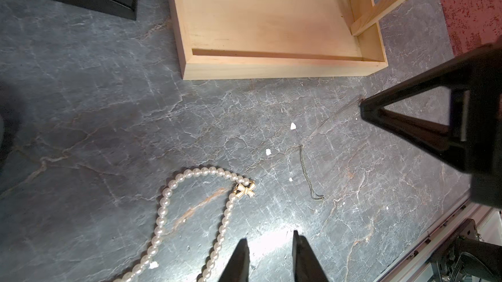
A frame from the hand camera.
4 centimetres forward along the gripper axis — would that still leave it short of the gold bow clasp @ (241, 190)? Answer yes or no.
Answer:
yes
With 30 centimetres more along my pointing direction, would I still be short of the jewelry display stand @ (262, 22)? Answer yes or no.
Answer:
no
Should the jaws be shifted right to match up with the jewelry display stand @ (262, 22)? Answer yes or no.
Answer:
no
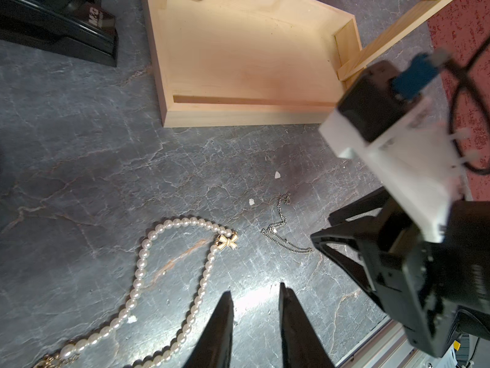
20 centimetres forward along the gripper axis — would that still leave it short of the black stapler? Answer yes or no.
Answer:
no
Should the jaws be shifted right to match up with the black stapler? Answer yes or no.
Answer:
no
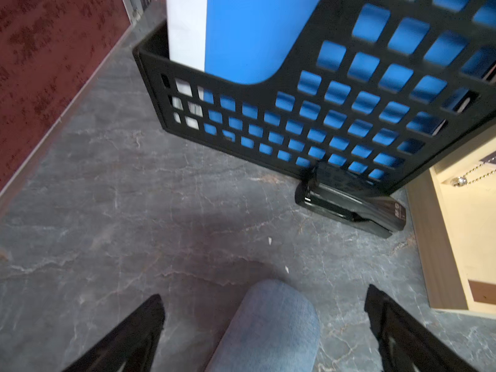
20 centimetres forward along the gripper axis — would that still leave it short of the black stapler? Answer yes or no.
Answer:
no
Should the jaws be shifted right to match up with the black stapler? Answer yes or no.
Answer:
yes
